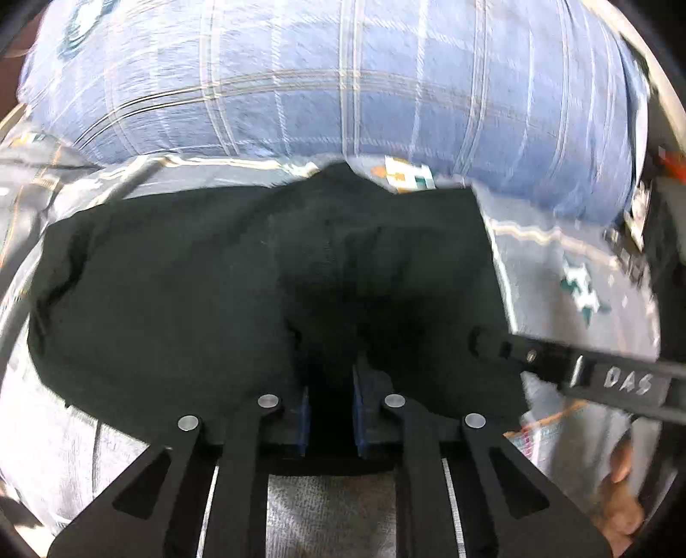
What depth would a depth sensor at the camera report for the large blue plaid pillow @ (343, 77)? No need to be exact.
0.23 m
Depth of the point at (433, 150) from the viewer? No need to be exact.
0.29 m
What's the as-the-crow-flies distance from the large blue plaid pillow @ (343, 77) to the point at (281, 311)? No need to be exact.
0.26 m
Checking: how far is the point at (512, 349) from the point at (176, 247)? No need to be exact.
0.22 m
